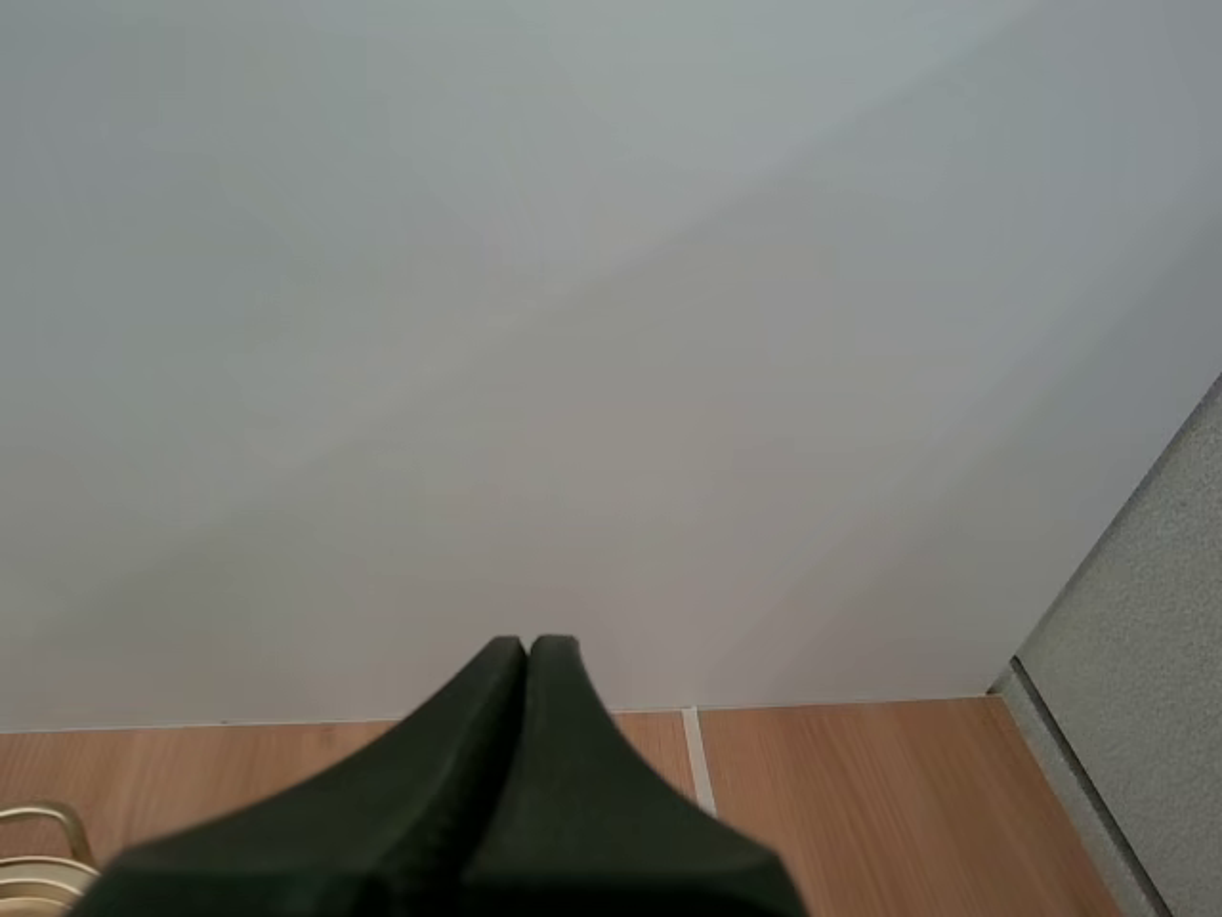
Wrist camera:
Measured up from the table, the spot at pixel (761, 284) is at thirty-seven centimetres.
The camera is fifty-two centimetres above the table.
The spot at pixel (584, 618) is twelve centimetres above the table.
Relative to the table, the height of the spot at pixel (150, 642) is ten centimetres.
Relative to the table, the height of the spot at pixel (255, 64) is forty-five centimetres.
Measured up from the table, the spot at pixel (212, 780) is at zero centimetres.
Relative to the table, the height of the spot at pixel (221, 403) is thirty centimetres.
